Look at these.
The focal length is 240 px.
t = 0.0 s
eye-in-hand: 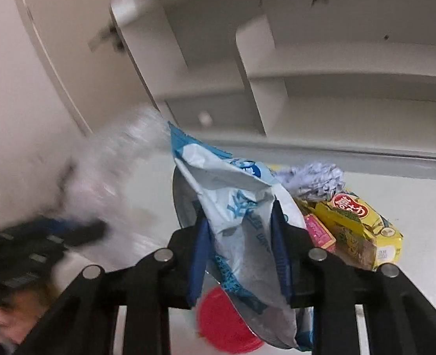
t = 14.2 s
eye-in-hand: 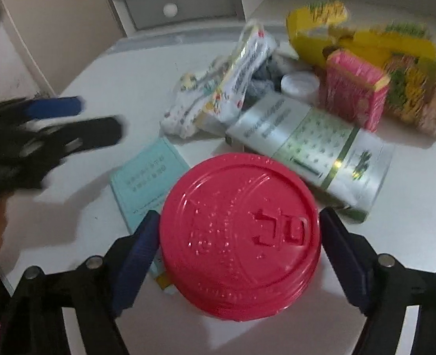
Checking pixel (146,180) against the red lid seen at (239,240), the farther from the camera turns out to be pixel (146,180).
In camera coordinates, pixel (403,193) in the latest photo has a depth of 12.0 centimeters.
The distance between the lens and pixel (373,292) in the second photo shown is 6.0 centimeters.
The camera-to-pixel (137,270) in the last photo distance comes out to 8.9 centimeters.
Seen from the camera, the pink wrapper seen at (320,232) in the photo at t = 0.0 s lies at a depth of 21.6 centimeters.
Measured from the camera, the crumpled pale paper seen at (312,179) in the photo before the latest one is 21.8 centimeters away.
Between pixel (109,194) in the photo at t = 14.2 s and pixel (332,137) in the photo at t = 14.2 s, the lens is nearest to pixel (332,137) in the photo at t = 14.2 s.
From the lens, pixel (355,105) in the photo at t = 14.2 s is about 12.5 centimeters away.
